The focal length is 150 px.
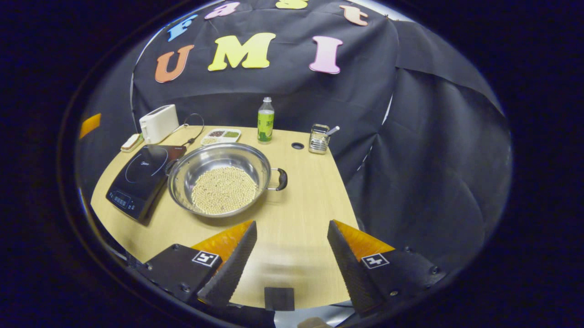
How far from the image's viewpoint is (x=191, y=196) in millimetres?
317

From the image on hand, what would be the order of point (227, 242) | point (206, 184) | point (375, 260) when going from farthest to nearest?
point (206, 184)
point (227, 242)
point (375, 260)

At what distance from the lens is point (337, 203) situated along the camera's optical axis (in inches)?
15.10

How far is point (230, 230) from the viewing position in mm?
113

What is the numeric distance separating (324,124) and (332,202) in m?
0.57

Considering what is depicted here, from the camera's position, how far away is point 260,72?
591 millimetres

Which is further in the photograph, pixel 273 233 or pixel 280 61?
pixel 280 61

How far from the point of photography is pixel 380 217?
2.444 ft

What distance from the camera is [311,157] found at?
557mm

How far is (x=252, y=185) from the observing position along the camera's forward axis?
389 mm

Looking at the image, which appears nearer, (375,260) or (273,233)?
(375,260)

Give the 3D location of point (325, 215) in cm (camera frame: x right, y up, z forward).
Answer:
(8.4, -13.8, 34.5)

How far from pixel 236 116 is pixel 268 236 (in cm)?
73.6

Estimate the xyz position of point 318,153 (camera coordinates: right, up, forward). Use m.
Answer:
(0.104, 0.064, 0.586)

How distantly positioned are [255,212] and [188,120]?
2.572 feet

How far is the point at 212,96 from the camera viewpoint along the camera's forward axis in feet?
2.12

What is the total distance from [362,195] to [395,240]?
1.464ft

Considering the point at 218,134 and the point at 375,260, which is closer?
the point at 375,260

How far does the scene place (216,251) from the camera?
77 millimetres

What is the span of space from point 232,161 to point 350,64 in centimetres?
79.5

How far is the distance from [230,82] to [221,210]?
28.66 inches

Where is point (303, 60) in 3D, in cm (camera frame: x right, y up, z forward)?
(5.5, 61.8, 55.4)

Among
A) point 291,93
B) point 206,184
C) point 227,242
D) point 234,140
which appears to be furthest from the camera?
point 291,93
